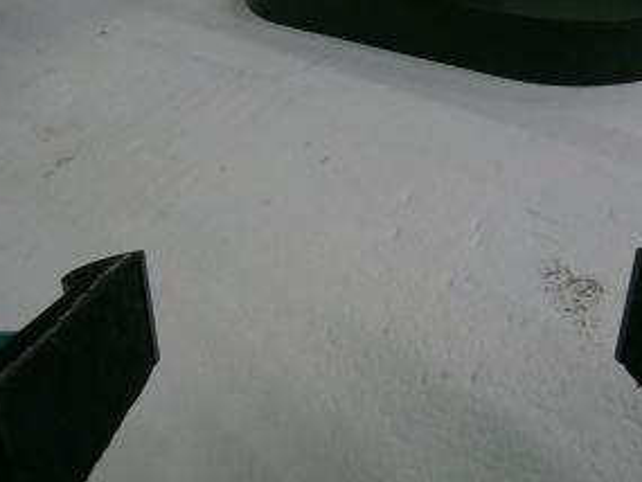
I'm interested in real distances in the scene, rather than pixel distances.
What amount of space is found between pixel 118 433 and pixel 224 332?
41mm

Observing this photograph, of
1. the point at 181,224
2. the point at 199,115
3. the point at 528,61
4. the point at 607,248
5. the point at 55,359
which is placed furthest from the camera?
the point at 199,115

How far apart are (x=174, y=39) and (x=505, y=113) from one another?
0.210 metres

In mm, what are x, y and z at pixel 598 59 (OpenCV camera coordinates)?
(120, -78, 209)

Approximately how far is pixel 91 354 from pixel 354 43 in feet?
0.802

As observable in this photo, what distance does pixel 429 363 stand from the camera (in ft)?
0.453

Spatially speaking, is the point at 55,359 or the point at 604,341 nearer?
the point at 55,359

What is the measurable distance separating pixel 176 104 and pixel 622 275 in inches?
8.46

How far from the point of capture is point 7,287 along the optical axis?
0.598ft

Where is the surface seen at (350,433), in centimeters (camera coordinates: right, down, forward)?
(0.8, 5.1, 12.8)

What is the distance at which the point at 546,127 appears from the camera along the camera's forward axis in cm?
20.2

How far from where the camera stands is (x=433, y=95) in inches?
9.01

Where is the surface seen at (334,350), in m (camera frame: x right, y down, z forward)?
(0.004, 0.033, 0.146)

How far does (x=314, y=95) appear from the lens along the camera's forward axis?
24.3cm

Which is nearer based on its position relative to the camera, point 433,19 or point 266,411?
point 266,411

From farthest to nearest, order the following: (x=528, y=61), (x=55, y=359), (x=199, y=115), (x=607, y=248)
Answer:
(x=199, y=115) > (x=528, y=61) > (x=607, y=248) > (x=55, y=359)

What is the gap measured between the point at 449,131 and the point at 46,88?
0.233 metres

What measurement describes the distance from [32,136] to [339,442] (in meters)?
0.225

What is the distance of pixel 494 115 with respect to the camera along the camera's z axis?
21.2 centimetres

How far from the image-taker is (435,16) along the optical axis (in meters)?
0.234

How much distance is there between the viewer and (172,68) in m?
0.283

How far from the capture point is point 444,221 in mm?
174
